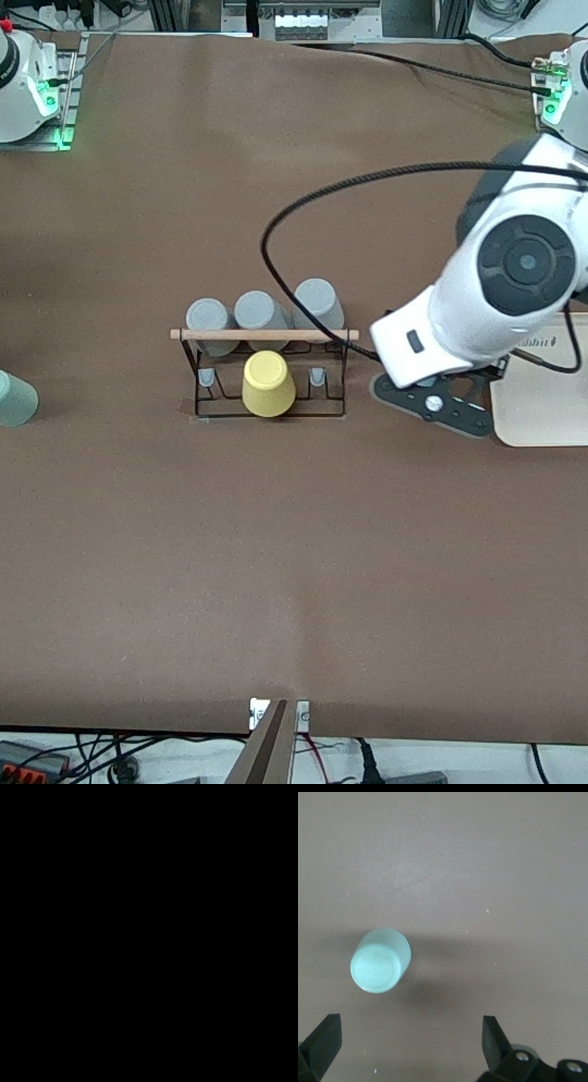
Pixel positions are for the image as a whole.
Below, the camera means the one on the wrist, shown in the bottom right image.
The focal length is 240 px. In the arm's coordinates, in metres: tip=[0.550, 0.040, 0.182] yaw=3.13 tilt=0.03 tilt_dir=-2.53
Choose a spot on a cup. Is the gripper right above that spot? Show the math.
Cup: pixel (380, 960)
Where the gripper would land: (418, 962)
Offset right in the picture ~ -0.039 m
Offset up in the picture ~ 0.021 m
Picture right, in the arm's axes = (cos(yaw), sin(yaw)) = (cos(3.13), sin(3.13)) = (-1.000, 0.012)
Picture up, in the arm's axes = (-sin(yaw), cos(yaw)) = (-0.012, -1.000)
Move = offset right * picture right + offset up * picture up = -0.039 * (-1.000, 0.012) + 0.021 * (-0.012, -1.000) = (0.039, -0.021) m
Goal = tip + move = (0.550, 0.040) + (0.039, -0.021) = (0.589, 0.019) m
Distance to move = sqrt(0.039**2 + (-0.021)**2) = 0.044 m
Lined up (within 0.02 m)? 0.044 >= 0.02, so no
